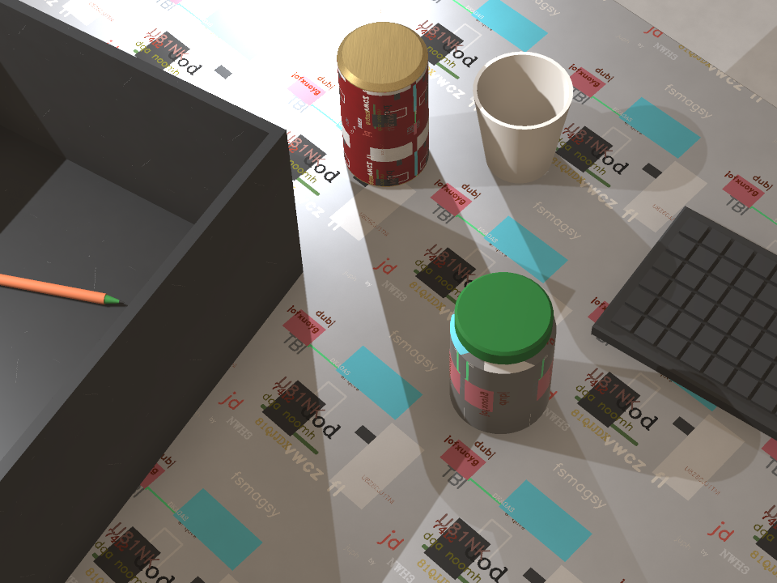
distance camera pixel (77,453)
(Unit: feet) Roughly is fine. 4 feet
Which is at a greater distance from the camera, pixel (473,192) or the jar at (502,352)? pixel (473,192)
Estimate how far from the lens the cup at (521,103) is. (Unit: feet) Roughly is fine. 4 feet
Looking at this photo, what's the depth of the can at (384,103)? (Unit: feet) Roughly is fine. 4 feet
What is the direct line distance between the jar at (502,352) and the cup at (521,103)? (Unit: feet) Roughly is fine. 1 foot
